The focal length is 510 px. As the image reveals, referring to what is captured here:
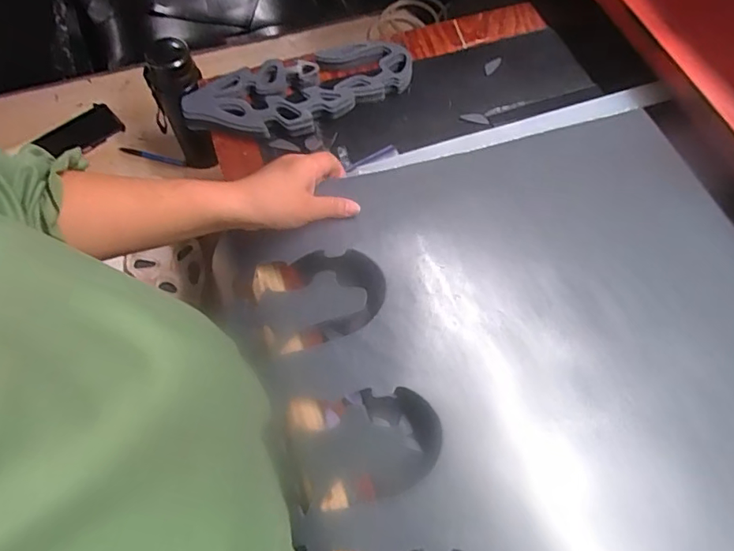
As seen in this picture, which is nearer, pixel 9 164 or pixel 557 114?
pixel 9 164

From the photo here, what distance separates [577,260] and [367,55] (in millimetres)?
374

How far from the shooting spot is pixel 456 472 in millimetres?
413

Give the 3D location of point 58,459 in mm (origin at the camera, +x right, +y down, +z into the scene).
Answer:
(-120, 71, 200)

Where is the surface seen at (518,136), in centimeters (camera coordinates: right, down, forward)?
(16.9, -15.5, 57.4)

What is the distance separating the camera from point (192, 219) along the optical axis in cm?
45.4

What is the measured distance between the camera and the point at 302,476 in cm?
43.2

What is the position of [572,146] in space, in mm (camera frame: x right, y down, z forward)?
(229, -144, 572)

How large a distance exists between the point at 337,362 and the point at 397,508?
130mm

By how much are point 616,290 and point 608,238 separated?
0.06 m

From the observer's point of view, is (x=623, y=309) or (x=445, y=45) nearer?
(x=623, y=309)

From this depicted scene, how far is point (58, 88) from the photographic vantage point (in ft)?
3.28

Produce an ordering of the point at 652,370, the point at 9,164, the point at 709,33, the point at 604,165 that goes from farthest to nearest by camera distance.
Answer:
the point at 709,33 > the point at 604,165 > the point at 652,370 > the point at 9,164

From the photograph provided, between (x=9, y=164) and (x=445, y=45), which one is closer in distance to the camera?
(x=9, y=164)

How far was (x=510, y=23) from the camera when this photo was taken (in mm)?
720

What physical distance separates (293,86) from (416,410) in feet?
1.42

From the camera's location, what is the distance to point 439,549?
38.9cm

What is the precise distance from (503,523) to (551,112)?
0.44 m

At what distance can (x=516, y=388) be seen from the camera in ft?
1.46

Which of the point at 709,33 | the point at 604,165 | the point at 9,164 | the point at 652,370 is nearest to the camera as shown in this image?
the point at 9,164

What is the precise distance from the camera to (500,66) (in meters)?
0.68

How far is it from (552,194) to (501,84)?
0.675ft

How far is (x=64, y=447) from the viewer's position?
205mm
